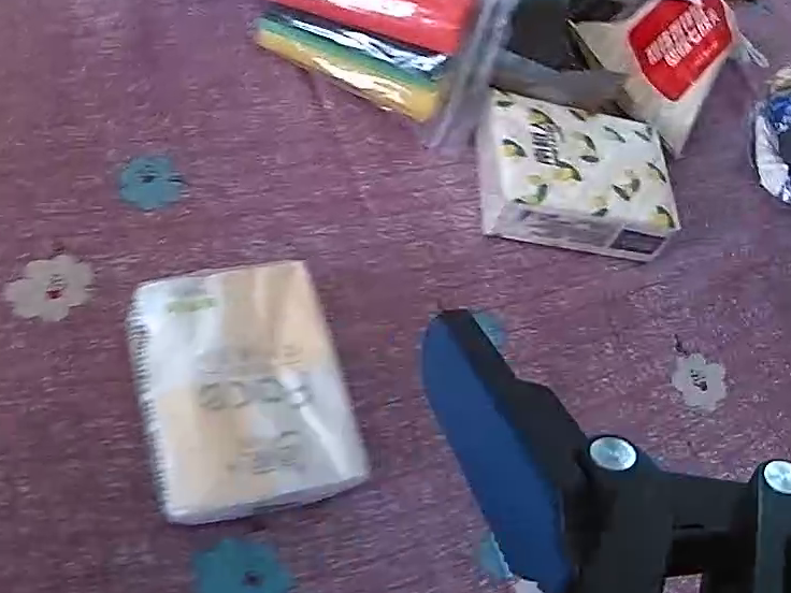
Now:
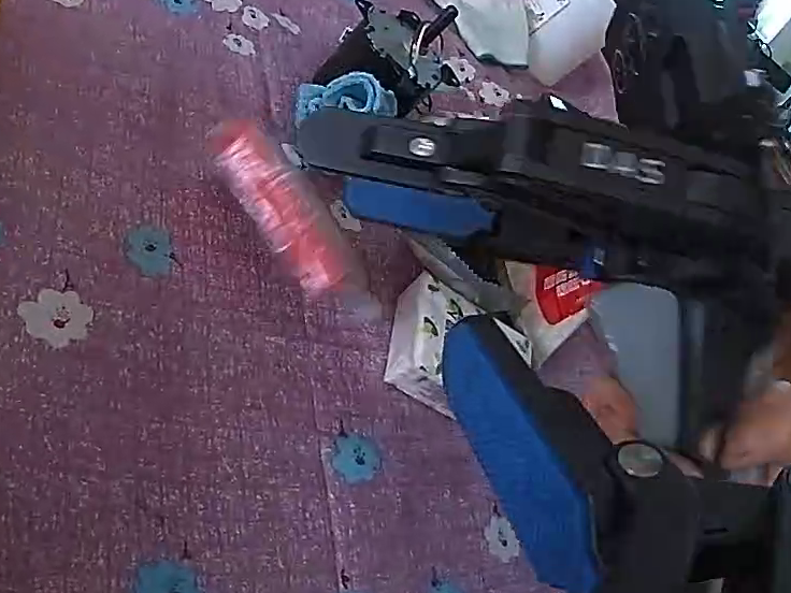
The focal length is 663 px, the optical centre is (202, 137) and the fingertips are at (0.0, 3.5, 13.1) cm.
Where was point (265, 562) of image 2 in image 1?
[373, 509]
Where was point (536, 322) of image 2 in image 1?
[655, 102]
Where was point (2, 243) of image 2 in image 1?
out of view
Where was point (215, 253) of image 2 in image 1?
[230, 159]
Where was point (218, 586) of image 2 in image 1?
[311, 555]
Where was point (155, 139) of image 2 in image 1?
[135, 67]
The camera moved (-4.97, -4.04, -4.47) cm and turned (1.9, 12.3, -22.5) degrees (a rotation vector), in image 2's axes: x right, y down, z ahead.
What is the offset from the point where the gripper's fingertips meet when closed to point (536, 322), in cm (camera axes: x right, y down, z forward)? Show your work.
Same point in image 1: (655, 102)
Lens distortion: too large to triangulate
Depth ≈ 31.6 cm
Right of the camera ≈ 18.1 cm
Down from the camera ≈ 10.0 cm
From the fingertips = (right, down, depth) − fingertips = (18.1, 10.0, 31.6) − (0.0, 3.5, 13.1) = (18.1, 6.5, 18.5) cm
Would closing now pinch that exact spot? no
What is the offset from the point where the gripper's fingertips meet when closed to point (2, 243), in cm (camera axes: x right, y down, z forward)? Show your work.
Same point in image 1: out of view, so can't triangulate
Depth ≈ 23.1 cm
Right of the camera ≈ -7.3 cm
Down from the camera ≈ 3.9 cm
From the fingertips = (right, down, depth) − fingertips = (-7.3, 3.9, 23.1) − (0.0, 3.5, 13.1) = (-7.3, 0.4, 10.0) cm
Would closing now pinch that exact spot? no
